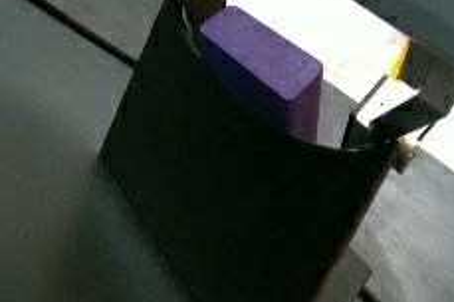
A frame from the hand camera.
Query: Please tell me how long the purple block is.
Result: 5.5 centimetres
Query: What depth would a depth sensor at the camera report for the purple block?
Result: 11.3 centimetres
